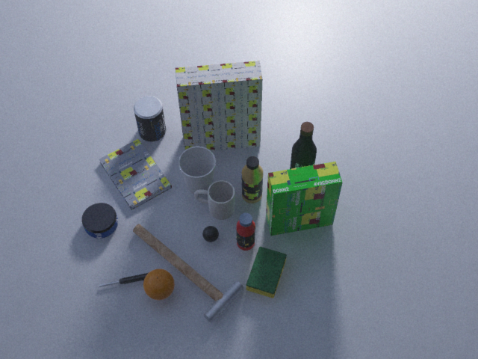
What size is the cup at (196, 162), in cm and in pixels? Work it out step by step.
Real size ≈ 10.9 cm
Opposite edges: (192, 146), (204, 189)
Apparent size = √((204 - 192)² + (189 - 146)²) = 45 px
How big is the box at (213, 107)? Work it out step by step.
Real size ≈ 19.9 cm
Opposite edges: (180, 110), (262, 103)
Apparent size = √((262 - 180)² + (110 - 103)²) = 82 px
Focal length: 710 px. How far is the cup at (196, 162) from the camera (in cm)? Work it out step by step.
Depth = focal length · real size / apparent size = 710 · 10.9 / 45 = 172.0 cm
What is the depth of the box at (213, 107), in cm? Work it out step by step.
Depth = focal length · real size / apparent size = 710 · 19.9 / 82 = 172.3 cm
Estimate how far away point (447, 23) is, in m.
2.10
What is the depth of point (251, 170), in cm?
167.0
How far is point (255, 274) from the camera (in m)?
1.64
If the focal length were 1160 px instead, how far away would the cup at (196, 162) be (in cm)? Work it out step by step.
Depth = focal length · real size / apparent size = 1160 · 10.9 / 45 = 281.0 cm
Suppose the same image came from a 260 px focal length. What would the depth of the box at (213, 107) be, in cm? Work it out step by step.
Depth = focal length · real size / apparent size = 260 · 19.9 / 82 = 63.1 cm
